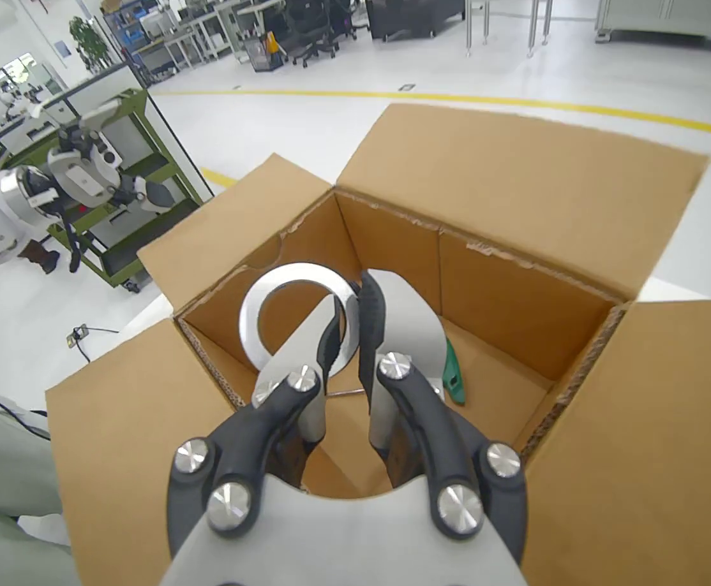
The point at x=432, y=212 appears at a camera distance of 11.4 in.
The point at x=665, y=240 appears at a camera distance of 7.5 in.
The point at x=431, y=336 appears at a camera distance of 3.9 in.
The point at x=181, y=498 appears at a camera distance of 2.4 in.
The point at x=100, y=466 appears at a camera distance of 7.9 in.
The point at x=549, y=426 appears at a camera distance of 6.6 in.
